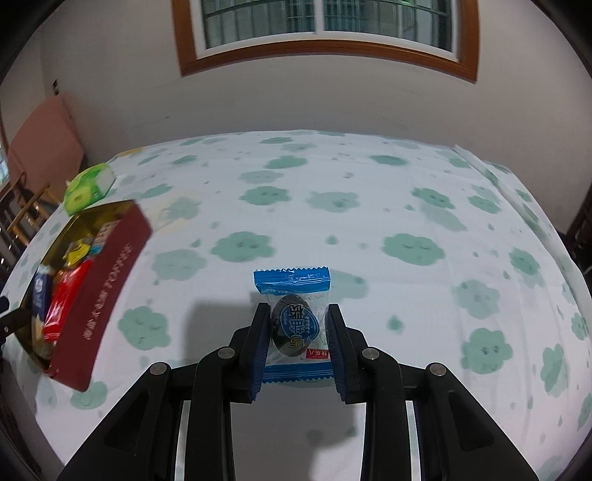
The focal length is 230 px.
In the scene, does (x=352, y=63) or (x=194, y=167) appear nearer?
(x=194, y=167)

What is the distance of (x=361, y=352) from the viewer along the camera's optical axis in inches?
2.92

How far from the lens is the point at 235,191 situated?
306 mm

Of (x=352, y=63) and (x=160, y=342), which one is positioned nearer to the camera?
(x=160, y=342)

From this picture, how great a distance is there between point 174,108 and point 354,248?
4.711 feet

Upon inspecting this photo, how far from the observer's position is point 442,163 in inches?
14.04

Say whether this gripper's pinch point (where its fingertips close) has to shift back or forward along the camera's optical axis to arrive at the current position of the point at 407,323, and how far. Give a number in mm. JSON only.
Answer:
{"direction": "forward", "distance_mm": 35}

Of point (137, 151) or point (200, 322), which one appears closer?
point (200, 322)

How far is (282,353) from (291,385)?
0.188 feet

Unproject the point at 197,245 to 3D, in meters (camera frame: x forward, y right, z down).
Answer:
(0.237, -0.110, -0.006)

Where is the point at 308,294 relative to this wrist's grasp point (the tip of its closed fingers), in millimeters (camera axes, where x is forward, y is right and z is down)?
(-14, 5, -14)

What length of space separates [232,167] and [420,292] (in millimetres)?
337

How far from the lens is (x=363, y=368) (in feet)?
0.228

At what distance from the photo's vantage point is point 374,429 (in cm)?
4.2

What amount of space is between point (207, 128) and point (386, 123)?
0.986m

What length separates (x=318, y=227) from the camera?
0.245m

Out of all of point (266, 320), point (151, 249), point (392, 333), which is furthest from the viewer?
point (151, 249)

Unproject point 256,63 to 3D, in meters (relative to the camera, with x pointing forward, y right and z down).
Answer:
(0.818, -0.194, -0.912)

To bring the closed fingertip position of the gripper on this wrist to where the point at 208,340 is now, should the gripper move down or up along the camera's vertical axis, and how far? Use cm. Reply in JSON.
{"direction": "down", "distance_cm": 3.6}

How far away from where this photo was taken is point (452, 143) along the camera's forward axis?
2.858 feet

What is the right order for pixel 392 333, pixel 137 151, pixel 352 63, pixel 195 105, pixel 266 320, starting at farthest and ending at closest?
pixel 195 105
pixel 352 63
pixel 137 151
pixel 392 333
pixel 266 320

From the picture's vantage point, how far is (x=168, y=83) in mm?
923

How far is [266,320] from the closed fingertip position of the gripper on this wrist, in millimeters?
34

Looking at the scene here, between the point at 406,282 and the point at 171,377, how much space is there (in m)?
0.193

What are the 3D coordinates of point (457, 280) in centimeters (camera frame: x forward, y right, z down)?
(18.5, 16.0, 3.0)

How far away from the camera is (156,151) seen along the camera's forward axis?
499 millimetres

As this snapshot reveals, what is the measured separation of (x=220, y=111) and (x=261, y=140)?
0.870 metres
